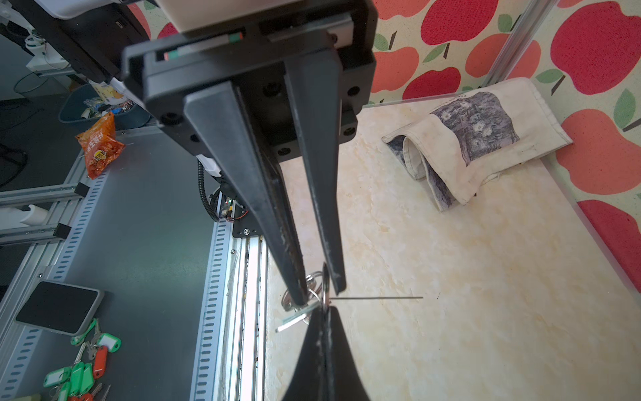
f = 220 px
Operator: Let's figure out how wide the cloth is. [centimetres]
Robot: From the image, the width of the cloth is estimated at 20.3 centimeters.
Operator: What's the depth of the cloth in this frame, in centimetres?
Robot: The cloth lies at roughly 53.4 centimeters from the camera.
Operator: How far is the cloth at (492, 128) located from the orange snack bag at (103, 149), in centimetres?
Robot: The cloth at (492, 128) and the orange snack bag at (103, 149) are 102.2 centimeters apart.
